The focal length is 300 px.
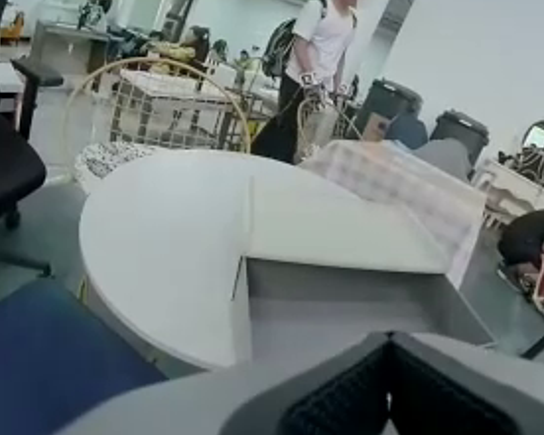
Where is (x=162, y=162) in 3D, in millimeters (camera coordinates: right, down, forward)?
(-187, -89, 523)

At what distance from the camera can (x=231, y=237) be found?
40.0 cm

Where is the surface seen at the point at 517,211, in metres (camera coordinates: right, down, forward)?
(2.632, -0.018, 2.507)

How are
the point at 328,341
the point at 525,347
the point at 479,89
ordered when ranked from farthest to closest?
1. the point at 479,89
2. the point at 525,347
3. the point at 328,341

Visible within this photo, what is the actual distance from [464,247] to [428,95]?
298.8 centimetres

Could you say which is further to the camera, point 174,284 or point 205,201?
point 205,201

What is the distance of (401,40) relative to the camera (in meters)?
3.11

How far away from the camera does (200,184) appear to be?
1.634 feet

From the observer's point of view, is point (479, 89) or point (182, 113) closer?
point (182, 113)

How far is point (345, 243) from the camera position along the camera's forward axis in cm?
31.4

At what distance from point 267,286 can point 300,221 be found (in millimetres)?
78

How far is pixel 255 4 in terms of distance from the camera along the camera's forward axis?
5.84 m

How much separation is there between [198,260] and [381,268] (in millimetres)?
198

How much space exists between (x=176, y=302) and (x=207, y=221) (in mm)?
145

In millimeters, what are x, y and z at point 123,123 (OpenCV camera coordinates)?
(-897, -525, 1767)

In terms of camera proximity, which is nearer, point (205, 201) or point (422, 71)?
point (205, 201)

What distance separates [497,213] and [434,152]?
179.0 cm

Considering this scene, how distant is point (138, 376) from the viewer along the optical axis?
44.4cm

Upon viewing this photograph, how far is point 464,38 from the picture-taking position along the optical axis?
8.663 ft

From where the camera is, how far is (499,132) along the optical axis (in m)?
2.65

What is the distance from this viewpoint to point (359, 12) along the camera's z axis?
8.452 feet

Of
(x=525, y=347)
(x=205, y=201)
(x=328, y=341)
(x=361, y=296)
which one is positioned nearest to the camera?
(x=328, y=341)

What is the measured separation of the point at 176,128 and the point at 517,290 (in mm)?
2772
